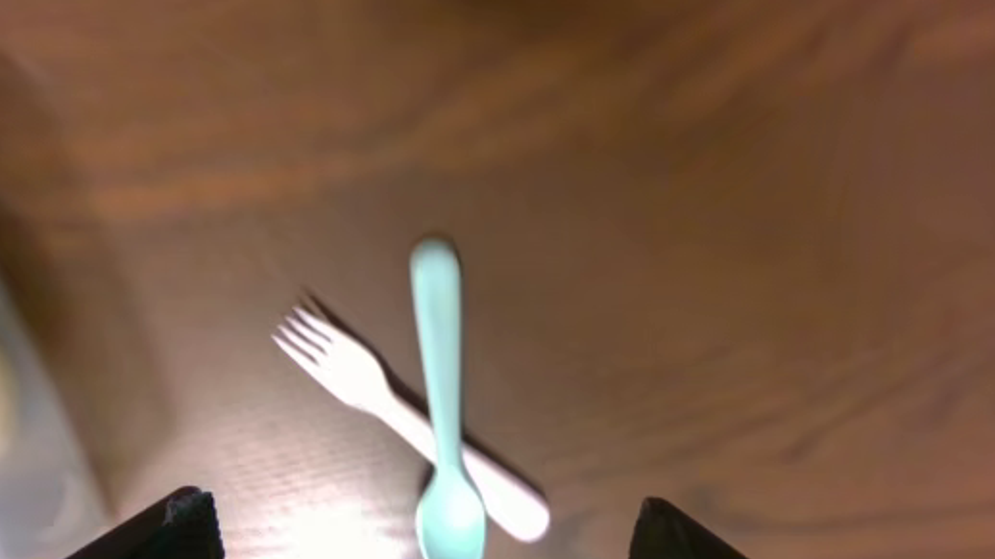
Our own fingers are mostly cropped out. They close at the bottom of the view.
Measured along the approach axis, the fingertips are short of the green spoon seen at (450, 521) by 0.17 m.
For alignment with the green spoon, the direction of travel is right.
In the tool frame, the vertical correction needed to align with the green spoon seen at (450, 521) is 0.15 m down.
